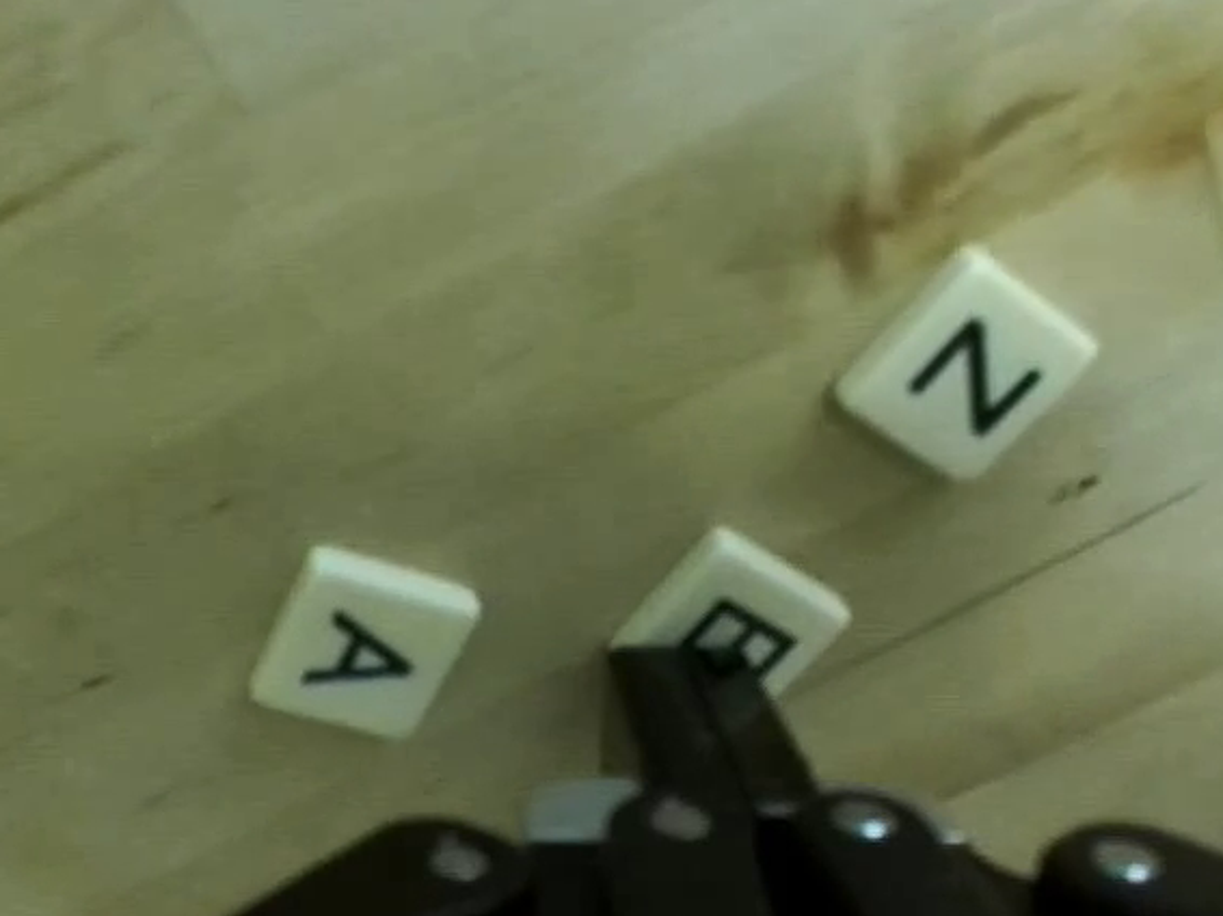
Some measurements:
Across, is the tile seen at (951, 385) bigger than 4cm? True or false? False.
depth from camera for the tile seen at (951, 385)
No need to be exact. Depth: 6in.
